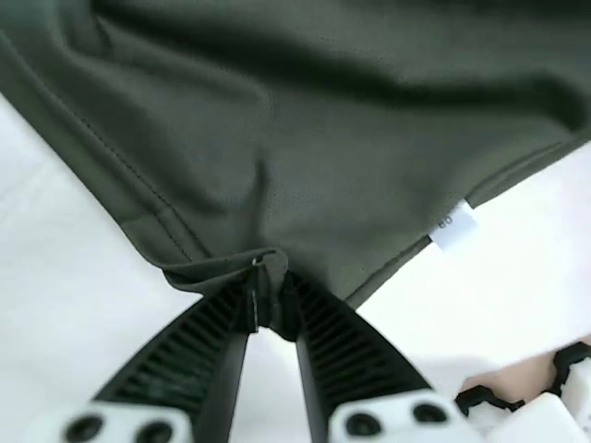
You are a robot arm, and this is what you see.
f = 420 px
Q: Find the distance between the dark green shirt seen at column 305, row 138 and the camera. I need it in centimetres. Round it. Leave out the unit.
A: 16
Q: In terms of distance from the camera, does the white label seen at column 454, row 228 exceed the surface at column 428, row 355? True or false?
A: False.
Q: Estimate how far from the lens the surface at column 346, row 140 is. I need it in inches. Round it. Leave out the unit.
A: 6
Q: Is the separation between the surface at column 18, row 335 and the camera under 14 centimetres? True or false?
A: False.
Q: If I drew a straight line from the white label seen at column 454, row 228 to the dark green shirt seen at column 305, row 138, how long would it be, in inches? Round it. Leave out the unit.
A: 3
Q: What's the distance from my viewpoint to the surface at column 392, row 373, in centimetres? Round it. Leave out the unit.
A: 9
